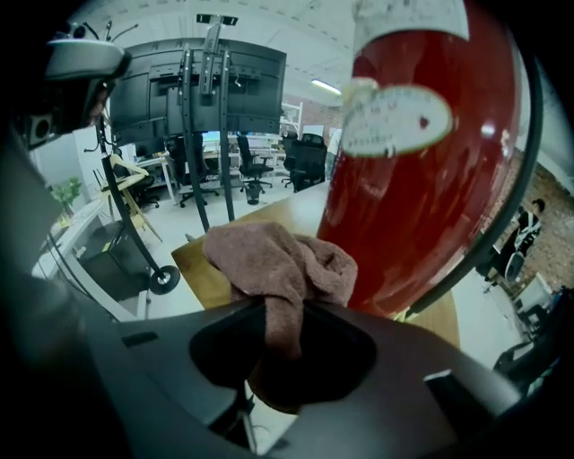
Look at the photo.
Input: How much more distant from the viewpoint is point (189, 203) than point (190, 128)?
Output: approx. 1.4 m
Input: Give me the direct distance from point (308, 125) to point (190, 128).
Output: approx. 4.8 m
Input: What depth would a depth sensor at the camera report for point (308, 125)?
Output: approx. 4.1 m
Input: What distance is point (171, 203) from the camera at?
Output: approx. 1.9 m
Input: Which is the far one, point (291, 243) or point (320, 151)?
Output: point (320, 151)
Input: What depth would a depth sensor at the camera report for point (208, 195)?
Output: approx. 2.2 m
